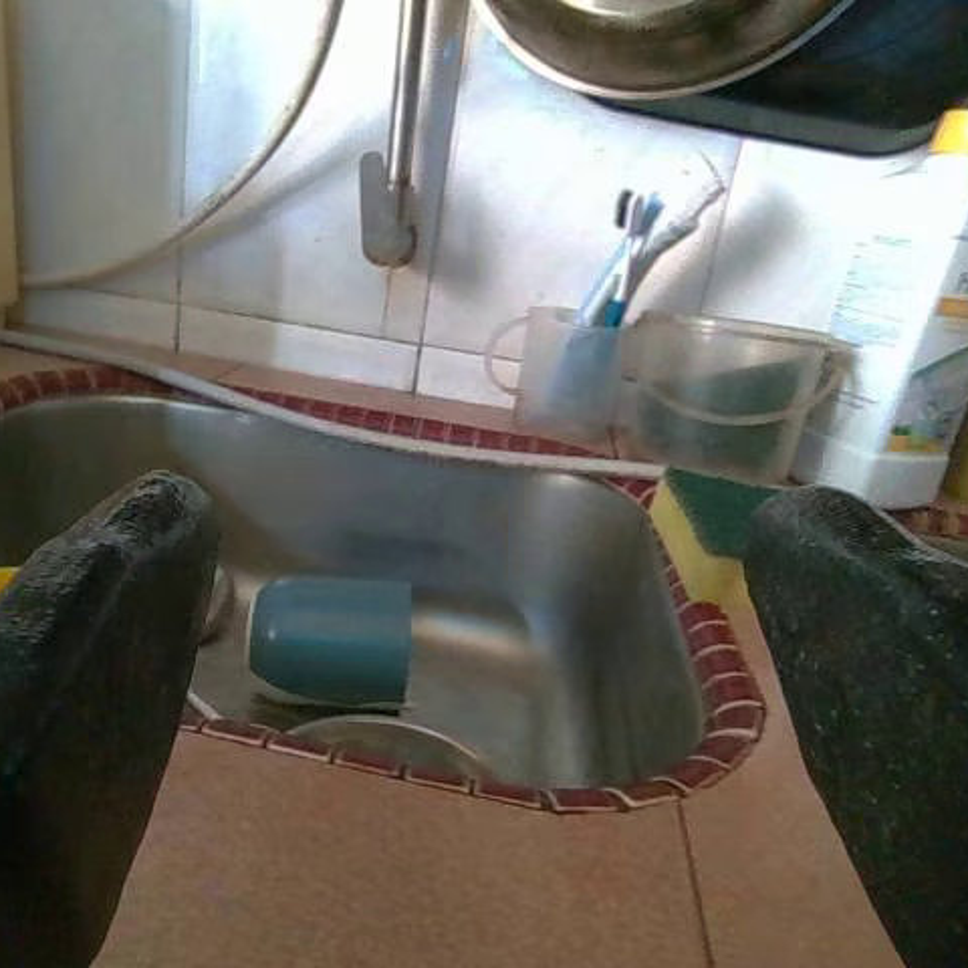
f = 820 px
Measure the width of the blue cup @ [329, 636] from the image. I need it in m.
0.092 m
